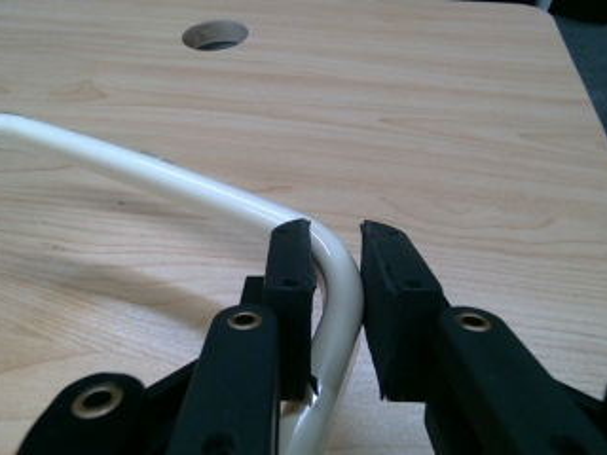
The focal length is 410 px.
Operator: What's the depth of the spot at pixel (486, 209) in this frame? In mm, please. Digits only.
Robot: 190
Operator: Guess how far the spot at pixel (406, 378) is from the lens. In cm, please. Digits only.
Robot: 7.7
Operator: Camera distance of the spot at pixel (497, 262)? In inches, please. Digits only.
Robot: 6.8
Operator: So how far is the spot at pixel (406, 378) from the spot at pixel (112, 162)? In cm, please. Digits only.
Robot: 10.2
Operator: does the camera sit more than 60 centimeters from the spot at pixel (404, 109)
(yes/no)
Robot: no
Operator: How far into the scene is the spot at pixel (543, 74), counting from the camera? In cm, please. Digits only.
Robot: 26.5
